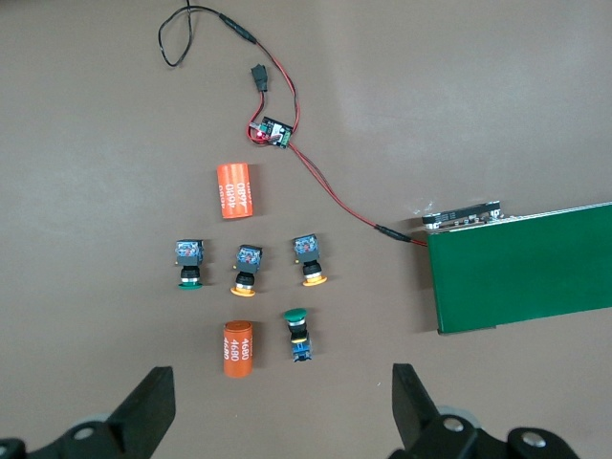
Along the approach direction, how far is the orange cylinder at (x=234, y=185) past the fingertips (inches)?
15.8 inches
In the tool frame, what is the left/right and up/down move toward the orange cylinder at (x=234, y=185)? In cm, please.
10.2 centimetres to the left, then 9.9 centimetres up
